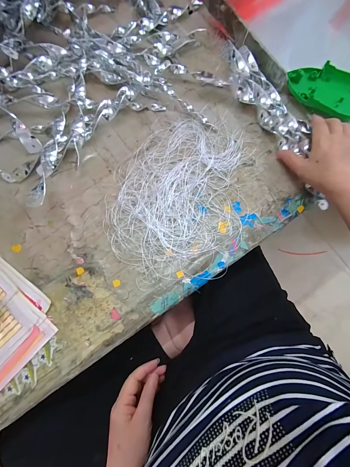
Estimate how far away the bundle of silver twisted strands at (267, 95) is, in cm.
40.2
